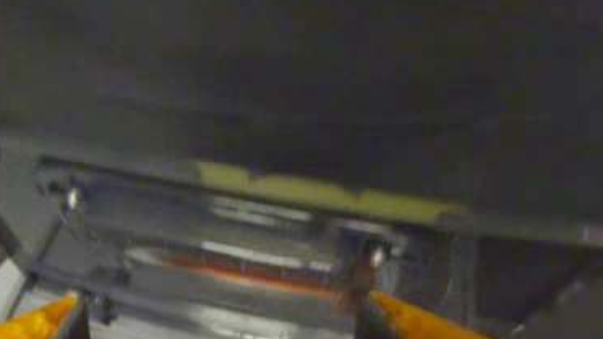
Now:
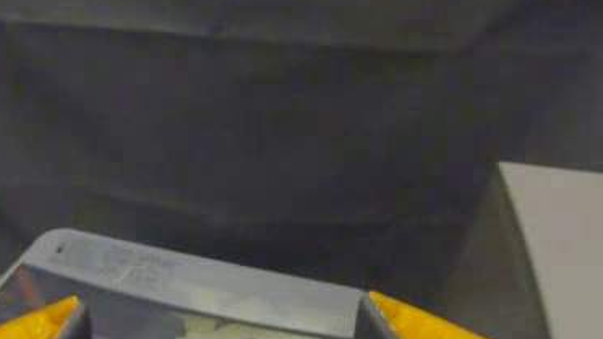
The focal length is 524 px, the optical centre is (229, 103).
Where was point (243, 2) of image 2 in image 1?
out of view
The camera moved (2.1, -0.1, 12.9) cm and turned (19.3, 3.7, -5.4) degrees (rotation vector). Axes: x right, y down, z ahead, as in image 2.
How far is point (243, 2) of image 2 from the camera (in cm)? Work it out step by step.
Same point in image 1: out of view, so can't triangulate
Estimated depth ≈ 31.4 cm
